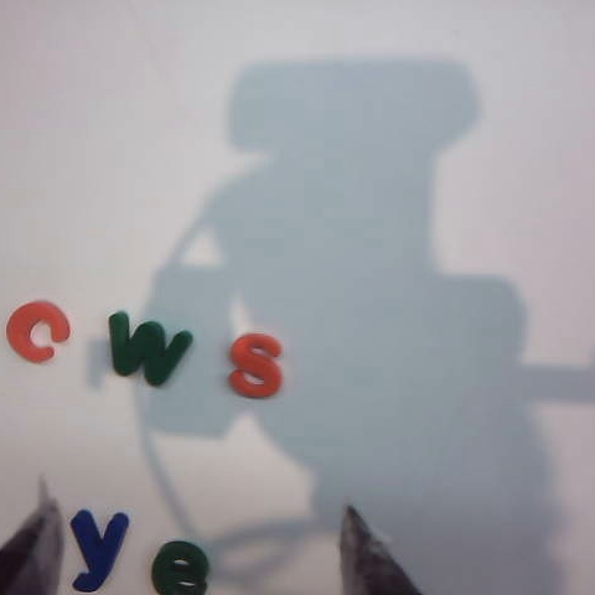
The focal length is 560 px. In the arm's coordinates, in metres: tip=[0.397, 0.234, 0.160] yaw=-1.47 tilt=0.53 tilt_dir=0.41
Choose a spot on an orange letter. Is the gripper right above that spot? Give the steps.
Orange letter: at (251, 362)
Going straight down, the gripper lands at: (287, 379)
Gap right in the picture: about -0.013 m
Gap up in the picture: about 0.007 m
Picture right, in the arm's axes = (cos(yaw), sin(yaw)) = (cos(-1.47), sin(-1.47)) = (0.101, -0.995)
Picture up, in the arm's axes = (-sin(yaw), cos(yaw)) = (0.995, 0.101)
Move = gap right * picture right + gap up * picture up = -0.013 * (0.101, -0.995) + 0.007 * (0.995, 0.101) = (0.006, 0.014) m
Target = tip + move = (0.397, 0.234) + (0.006, 0.014) = (0.403, 0.248) m
Distance to move = sqrt(0.006^2 + 0.014^2) = 0.015 m
Lined up (within 0.02 m)? 0.015 < 0.02, so yes
